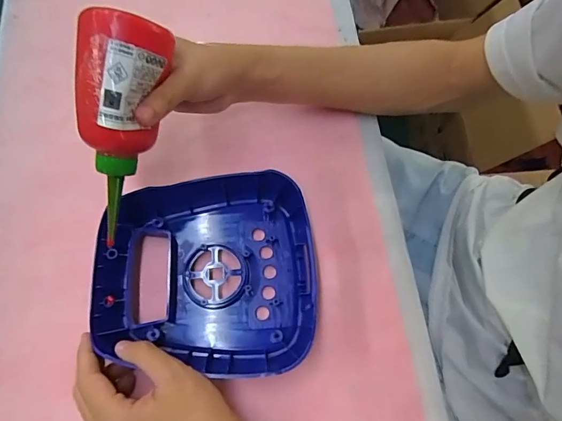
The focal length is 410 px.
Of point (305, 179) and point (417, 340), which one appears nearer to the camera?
point (417, 340)

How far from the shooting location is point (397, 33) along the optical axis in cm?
105.5

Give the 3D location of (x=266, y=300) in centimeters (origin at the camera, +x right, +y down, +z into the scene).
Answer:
(-1.3, 7.9, 36.2)

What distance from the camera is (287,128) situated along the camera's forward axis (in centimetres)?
44.3

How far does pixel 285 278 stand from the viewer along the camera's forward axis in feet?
1.21

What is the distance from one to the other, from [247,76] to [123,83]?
4.77 inches

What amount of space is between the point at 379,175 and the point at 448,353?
223 millimetres

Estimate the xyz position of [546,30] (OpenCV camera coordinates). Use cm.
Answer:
(20.6, -14.0, 32.1)

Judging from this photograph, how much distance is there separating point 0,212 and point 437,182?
503mm

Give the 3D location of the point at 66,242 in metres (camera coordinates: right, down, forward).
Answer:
(-0.198, 0.030, 0.381)

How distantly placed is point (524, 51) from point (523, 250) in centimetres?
20.3

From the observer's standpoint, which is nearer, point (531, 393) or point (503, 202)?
point (531, 393)

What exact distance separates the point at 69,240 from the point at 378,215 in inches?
11.57

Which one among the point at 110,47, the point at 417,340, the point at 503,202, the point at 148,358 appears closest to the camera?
the point at 110,47

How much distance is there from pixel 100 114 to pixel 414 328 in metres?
0.30

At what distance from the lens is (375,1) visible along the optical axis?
1318 millimetres

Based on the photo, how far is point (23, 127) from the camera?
41.8 cm

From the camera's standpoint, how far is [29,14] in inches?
18.29

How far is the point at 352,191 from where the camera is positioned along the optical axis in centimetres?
43.0

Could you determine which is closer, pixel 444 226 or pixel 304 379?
pixel 304 379

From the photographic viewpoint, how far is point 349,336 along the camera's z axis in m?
0.36

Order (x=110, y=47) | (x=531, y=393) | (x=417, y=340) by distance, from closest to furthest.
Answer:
(x=110, y=47) → (x=417, y=340) → (x=531, y=393)

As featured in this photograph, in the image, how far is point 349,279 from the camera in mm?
383
